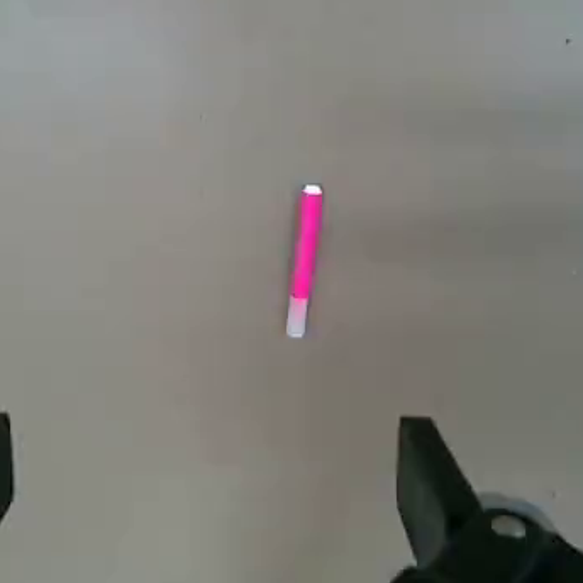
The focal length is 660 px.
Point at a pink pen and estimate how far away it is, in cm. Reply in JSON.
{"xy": [310, 216], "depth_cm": 54.8}
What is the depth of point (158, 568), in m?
0.63
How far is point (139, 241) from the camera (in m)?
0.57
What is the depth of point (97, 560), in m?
0.63
